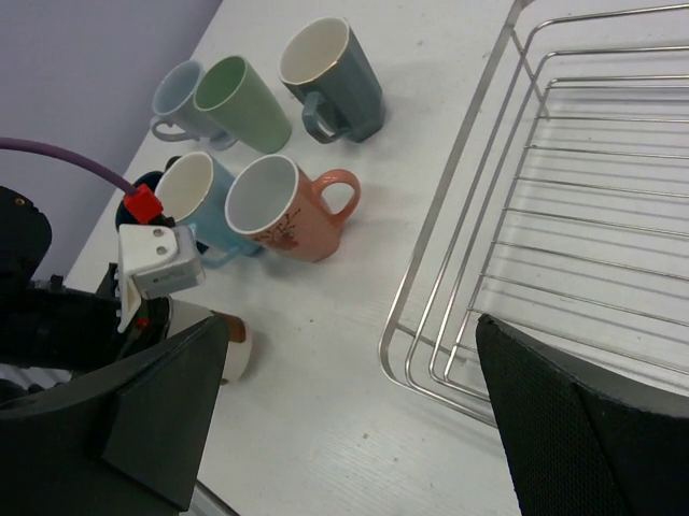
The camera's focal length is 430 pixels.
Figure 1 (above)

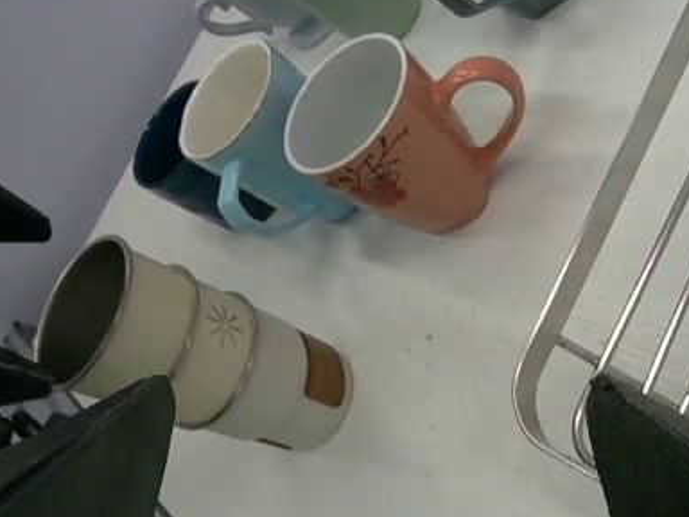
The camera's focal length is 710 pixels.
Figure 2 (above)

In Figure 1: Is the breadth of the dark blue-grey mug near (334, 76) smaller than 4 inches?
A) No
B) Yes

B

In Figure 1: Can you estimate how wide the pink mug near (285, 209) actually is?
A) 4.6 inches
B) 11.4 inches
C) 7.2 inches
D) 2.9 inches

D

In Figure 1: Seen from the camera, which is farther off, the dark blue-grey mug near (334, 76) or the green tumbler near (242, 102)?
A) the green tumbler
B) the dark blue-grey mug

A

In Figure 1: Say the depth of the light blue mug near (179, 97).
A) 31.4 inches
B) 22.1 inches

B

